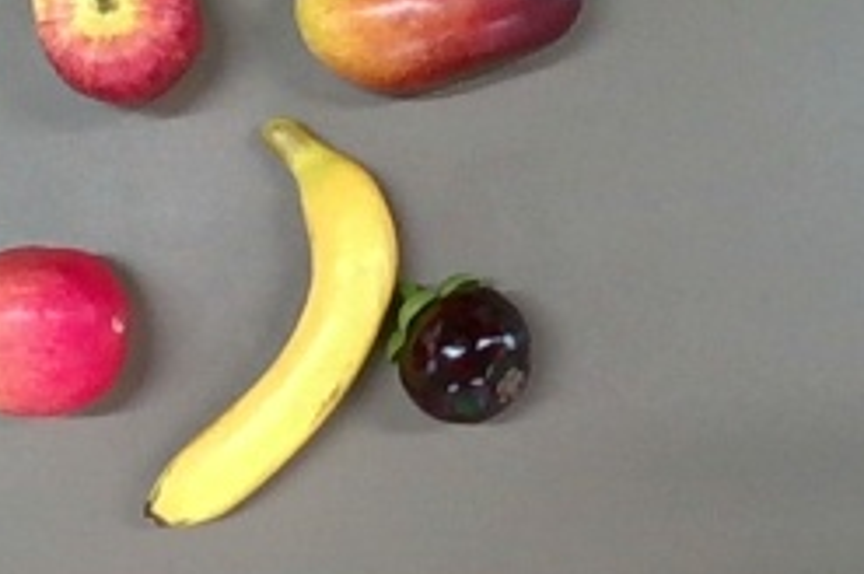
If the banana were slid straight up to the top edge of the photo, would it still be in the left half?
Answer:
yes
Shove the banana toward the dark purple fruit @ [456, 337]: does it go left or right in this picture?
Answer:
right
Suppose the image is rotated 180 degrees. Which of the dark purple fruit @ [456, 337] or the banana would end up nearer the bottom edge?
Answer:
the dark purple fruit
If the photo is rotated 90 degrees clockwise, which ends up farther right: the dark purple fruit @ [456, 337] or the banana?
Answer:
the dark purple fruit
